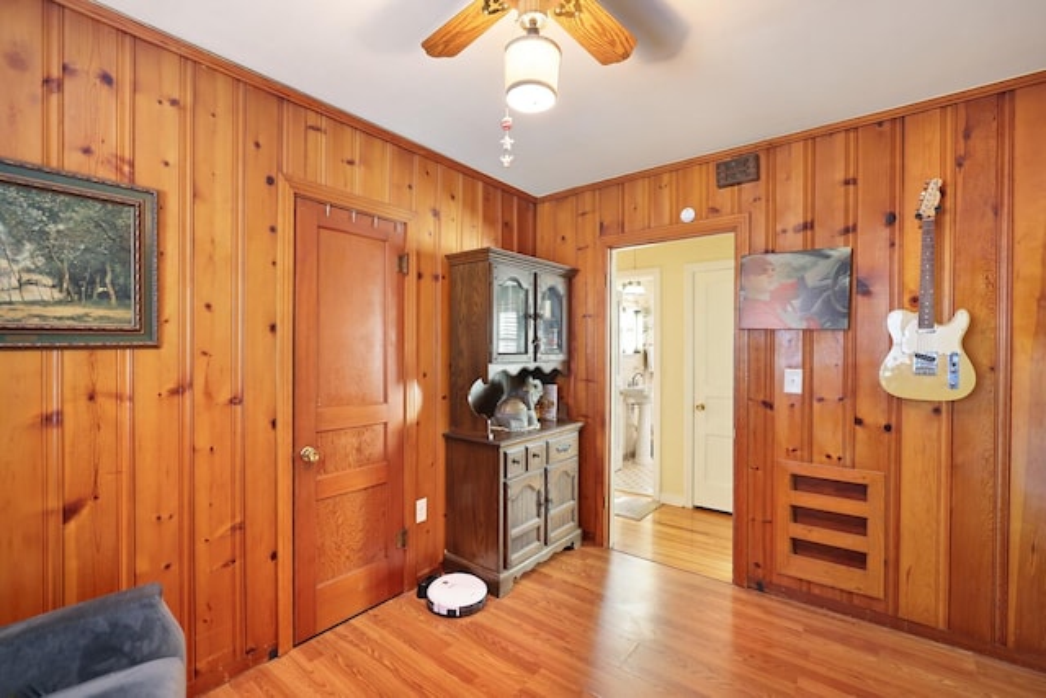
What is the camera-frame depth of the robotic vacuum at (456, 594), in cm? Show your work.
Edge pixels: (424, 594), (488, 594)
True size across the line of sight ≈ 34.4 cm
Size in pixels = 488 - 424 = 64 px
Focal length ≈ 480 px
Distance from the camera = focal length × true size / size in pixels = 480 × 34.4 / 64 = 258.0 cm
